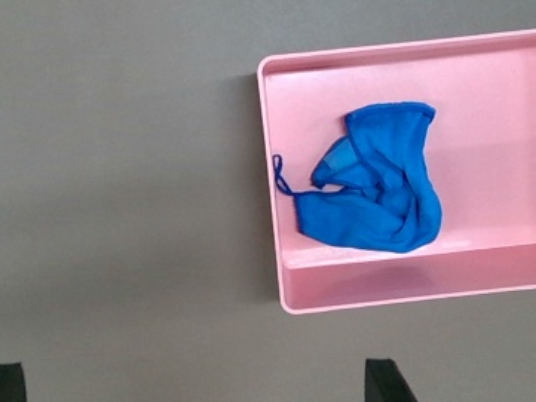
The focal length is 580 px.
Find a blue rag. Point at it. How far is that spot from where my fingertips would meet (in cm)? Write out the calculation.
Where the fingertips would meet: at (195, 371), depth: about 16.4 cm
Blue rag: at (386, 208), depth: about 61.0 cm
Forward = object depth - fingertip depth = 61.0 - 16.4 = 44.6 cm
Right of the fingertips: about 17.3 cm
Down from the fingertips: about -1.1 cm
Distance = sqrt(forward^2 + right^2 + down^2) = sqrt(44.6^2 + 17.3^2 + (-1.1)^2) = 47.9 cm
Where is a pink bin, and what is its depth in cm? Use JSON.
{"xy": [521, 134], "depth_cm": 61.9}
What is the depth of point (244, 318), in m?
0.650
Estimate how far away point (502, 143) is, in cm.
62.0
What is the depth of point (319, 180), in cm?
62.4
